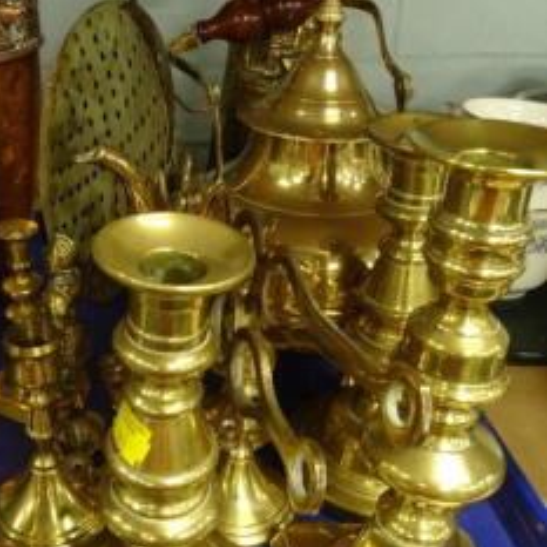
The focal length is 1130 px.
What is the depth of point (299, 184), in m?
0.49
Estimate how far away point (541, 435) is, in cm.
56.9
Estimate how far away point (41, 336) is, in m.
0.50
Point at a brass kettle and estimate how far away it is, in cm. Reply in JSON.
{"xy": [299, 177], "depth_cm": 49.1}
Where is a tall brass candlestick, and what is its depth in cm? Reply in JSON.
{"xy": [428, 475], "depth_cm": 40.3}
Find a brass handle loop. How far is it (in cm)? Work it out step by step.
Position in the image: (273, 419)
Endpoints: (235, 334), (318, 510)
Size in pixels = √((318 − 235)² + (510 − 334)²) = 195 px
Real size ≈ 6.9 cm
Distance from the camera = focal length × real size ÷ size in pixels = 1130 × 6.9 ÷ 195 = 40.0 cm
